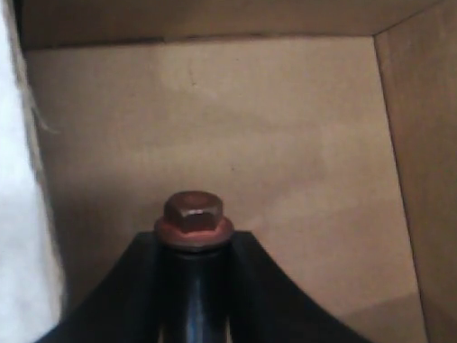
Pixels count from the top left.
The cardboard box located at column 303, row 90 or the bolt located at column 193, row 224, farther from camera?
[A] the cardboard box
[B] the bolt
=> A
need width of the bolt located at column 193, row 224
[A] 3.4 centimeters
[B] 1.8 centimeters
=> B
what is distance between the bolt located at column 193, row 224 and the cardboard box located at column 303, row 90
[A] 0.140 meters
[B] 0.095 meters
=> B
